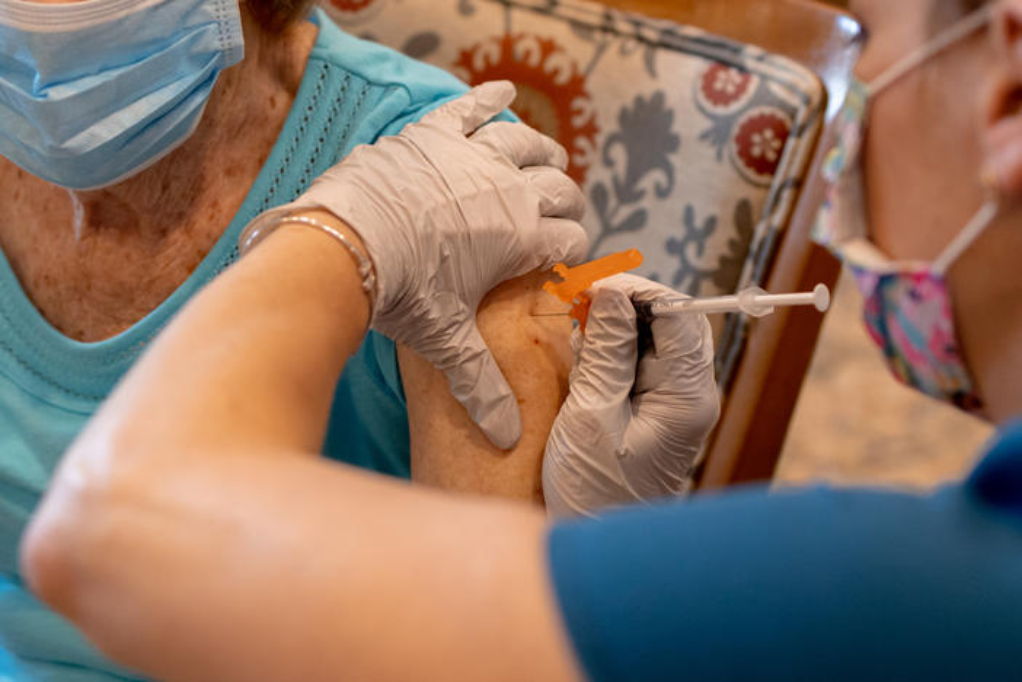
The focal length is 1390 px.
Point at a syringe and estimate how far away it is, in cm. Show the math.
Location: (731, 302)
Edge pixels: (533, 316), (827, 296)
Apparent span = √((827 - 533)² + (316 - 296)²) = 295 px
True span ≈ 13.6 cm
Distance = focal length × true span / apparent span = 1390 × 13.6 / 295 = 64.1 cm
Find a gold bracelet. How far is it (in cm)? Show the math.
Location: (323, 228)
Edge pixels: (246, 229), (374, 270)
Apparent span = √((374 - 246)² + (270 - 229)²) = 134 px
True span ≈ 5.9 cm
Distance = focal length × true span / apparent span = 1390 × 5.9 / 134 = 61.2 cm
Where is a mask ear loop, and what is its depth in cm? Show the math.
Location: (968, 235)
Edge pixels: (935, 271), (999, 198)
Apparent span = √((999 - 935)² + (271 - 198)²) = 97 px
True span ≈ 3.5 cm
Distance = focal length × true span / apparent span = 1390 × 3.5 / 97 = 50.2 cm
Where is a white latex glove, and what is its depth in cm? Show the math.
Location: (456, 233)
Edge pixels: (450, 102), (494, 443)
Apparent span = √((494 - 450)² + (443 - 102)²) = 344 px
True span ≈ 16.6 cm
Distance = focal length × true span / apparent span = 1390 × 16.6 / 344 = 67.1 cm
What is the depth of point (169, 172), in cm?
76.2
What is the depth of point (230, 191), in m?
0.768
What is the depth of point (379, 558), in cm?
46.7
